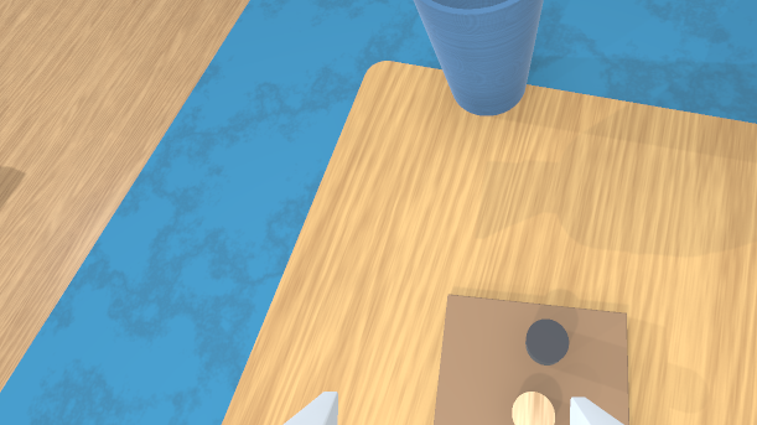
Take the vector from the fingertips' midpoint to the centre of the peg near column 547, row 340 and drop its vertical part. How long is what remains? 1.7in.
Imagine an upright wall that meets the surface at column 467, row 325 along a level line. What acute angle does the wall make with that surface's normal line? 0°.
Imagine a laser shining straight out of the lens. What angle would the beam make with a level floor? 66°.
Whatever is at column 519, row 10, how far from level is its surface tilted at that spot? 85°.
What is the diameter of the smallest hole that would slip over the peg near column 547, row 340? 0.8in.
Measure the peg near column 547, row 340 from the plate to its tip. 0.8in.
